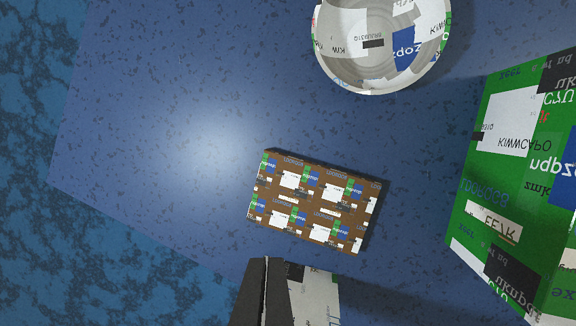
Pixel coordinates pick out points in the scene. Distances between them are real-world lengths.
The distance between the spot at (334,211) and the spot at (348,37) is 21.8cm.
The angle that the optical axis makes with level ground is 78 deg.
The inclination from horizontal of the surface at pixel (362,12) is 34 deg.
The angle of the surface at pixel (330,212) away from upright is 90 deg.
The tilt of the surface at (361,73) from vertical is 53 deg.
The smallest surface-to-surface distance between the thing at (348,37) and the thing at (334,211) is 9.7cm.
